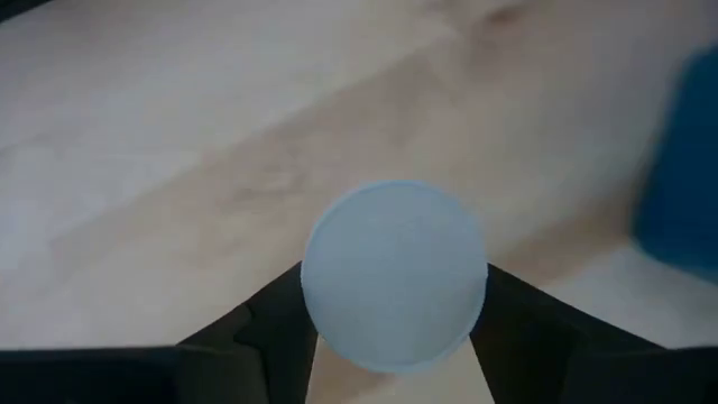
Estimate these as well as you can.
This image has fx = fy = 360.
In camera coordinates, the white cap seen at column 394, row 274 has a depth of 3 inches.
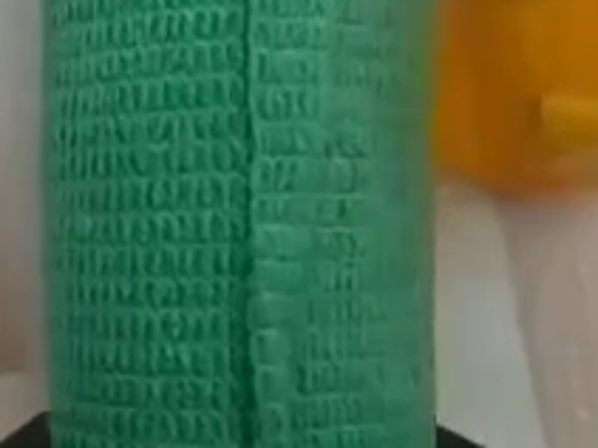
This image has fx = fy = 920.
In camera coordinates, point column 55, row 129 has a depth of 3 inches.
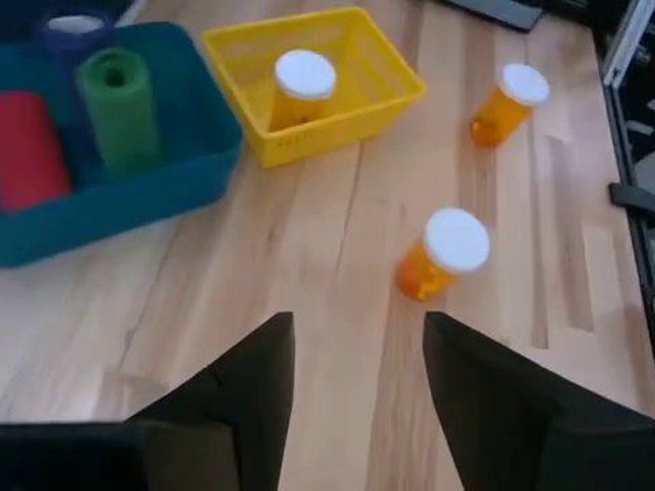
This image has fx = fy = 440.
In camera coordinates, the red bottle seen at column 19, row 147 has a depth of 11 inches.
